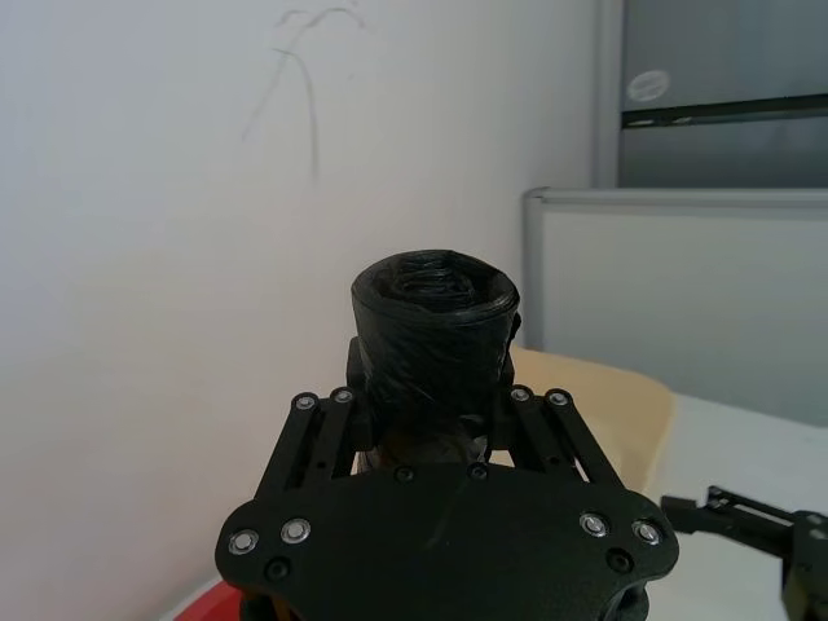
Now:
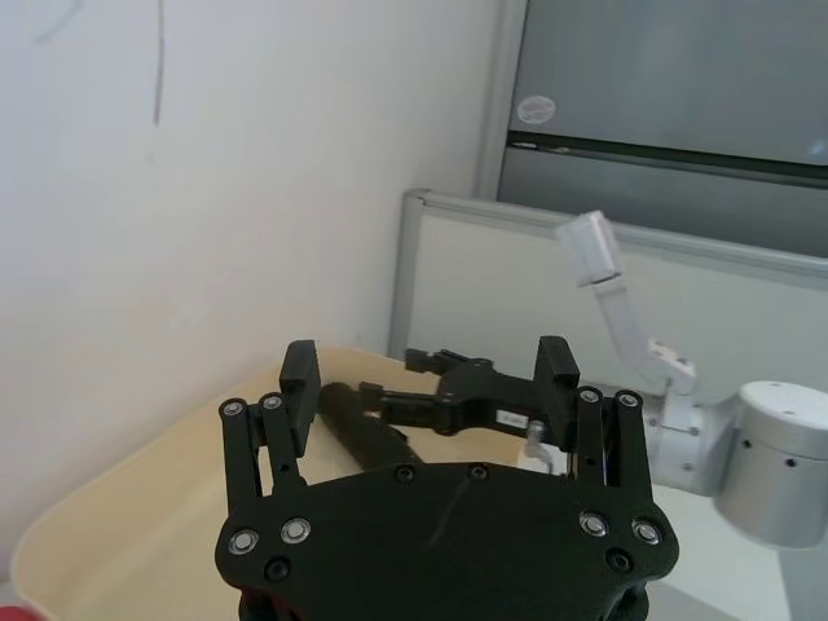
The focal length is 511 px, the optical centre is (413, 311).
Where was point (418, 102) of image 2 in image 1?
[525, 109]
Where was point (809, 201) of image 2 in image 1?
out of view
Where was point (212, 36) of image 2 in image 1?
[347, 103]
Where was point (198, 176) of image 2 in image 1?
[348, 218]
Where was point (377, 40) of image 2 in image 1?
[480, 64]
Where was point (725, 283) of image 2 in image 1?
out of view
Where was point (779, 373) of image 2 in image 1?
out of view
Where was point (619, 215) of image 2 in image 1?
[757, 178]
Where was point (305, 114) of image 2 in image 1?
[426, 146]
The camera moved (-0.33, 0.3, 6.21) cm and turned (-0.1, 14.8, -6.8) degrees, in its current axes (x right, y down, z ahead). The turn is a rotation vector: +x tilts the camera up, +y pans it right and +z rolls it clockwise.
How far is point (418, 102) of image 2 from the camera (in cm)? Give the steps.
Same point in image 1: (525, 109)
Lens distortion: small
Without the rotation = (525, 109) rotated by (0.1, -14.8, 6.8) degrees = (414, 120)
Shift in y = 120 - 102 = 18 px
Pixels from centre = 120 - 311 = -191 px
Depth = (focal length · move down - pixels from centre · move ahead) / shift = (511 · 0.3 - (-191) · 6.21) / 18 = (153.3 - (-1186.11)) / 18 = 1339.41 / 18 = 74.4 cm
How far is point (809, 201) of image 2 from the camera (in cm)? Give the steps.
Same point in image 1: out of view, so can't triangulate
Depth ≈ 87.2 cm
